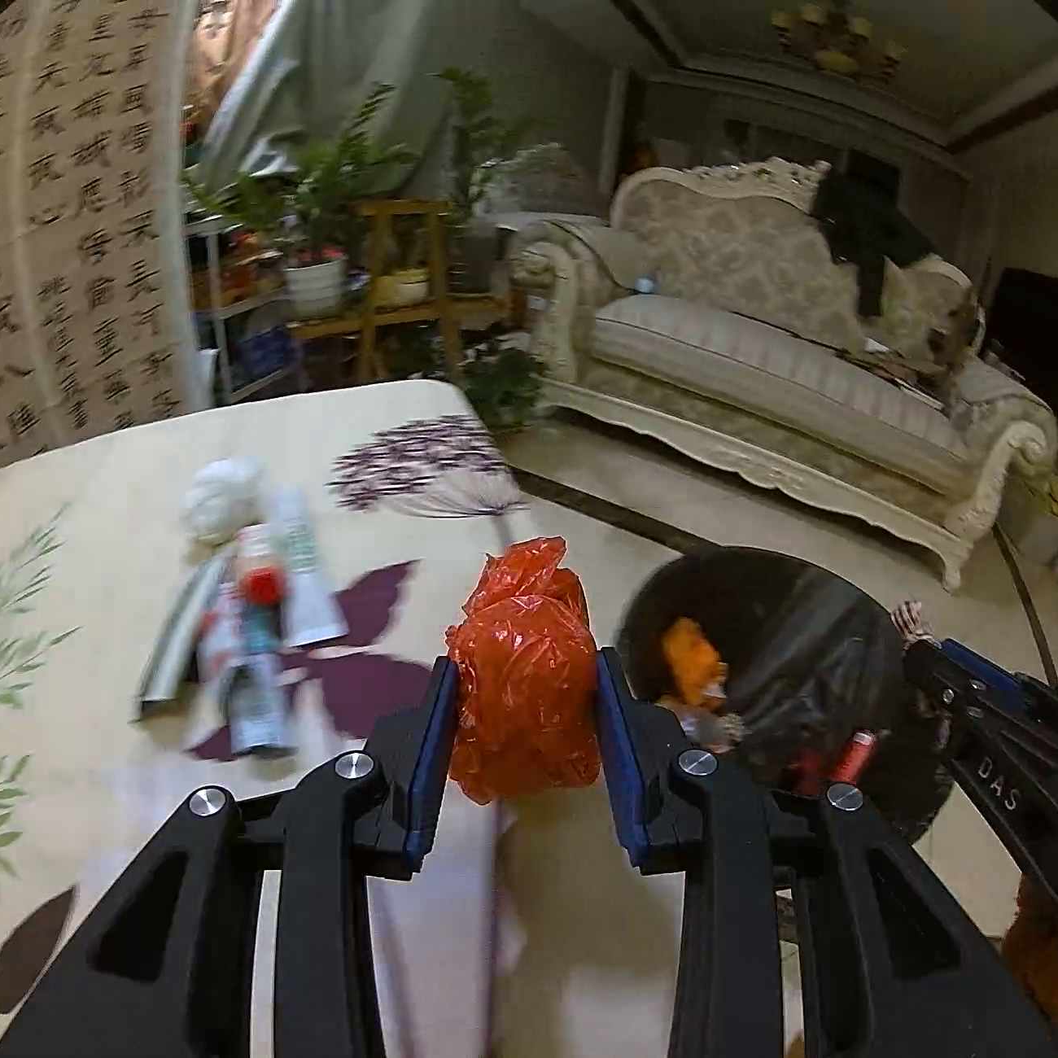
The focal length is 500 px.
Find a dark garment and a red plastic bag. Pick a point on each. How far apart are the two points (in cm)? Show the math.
Dark garment: at (863, 229), depth ≈ 128.0 cm
Red plastic bag: at (524, 644), depth ≈ 11.2 cm
Gap across the image ≈ 178.8 cm
Depth gap = 128.0 - 11.2 = 116.8 cm
Distance = √(gap across the image² + depth gap²) = √(178.8² + 116.8²) = 213.6 cm
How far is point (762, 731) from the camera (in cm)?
35.9
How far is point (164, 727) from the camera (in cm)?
15.3
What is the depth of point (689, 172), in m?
1.638
